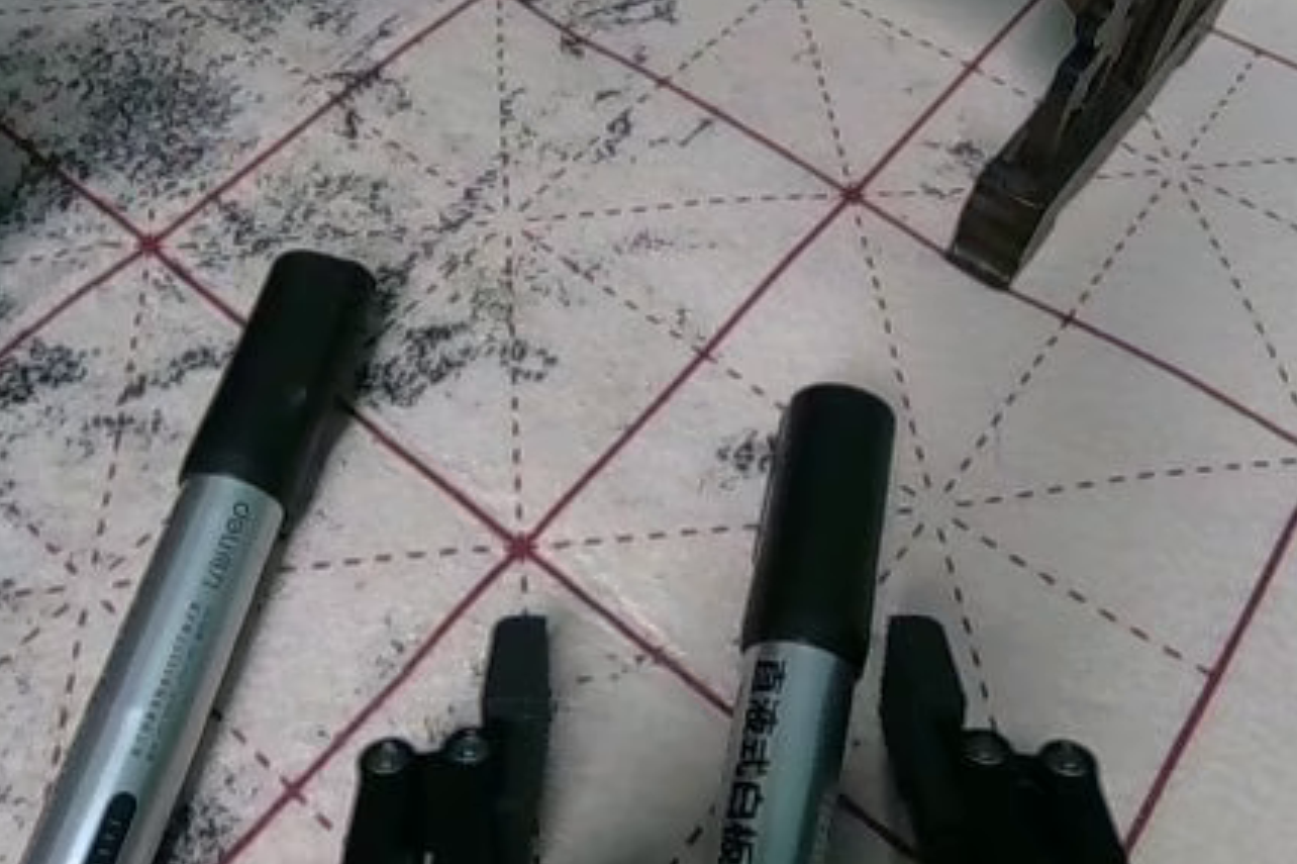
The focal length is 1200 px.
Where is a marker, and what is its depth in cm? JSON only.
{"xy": [277, 413], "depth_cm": 19.6}
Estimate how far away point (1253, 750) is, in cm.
18.0
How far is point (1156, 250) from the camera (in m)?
0.240
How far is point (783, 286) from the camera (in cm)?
23.3
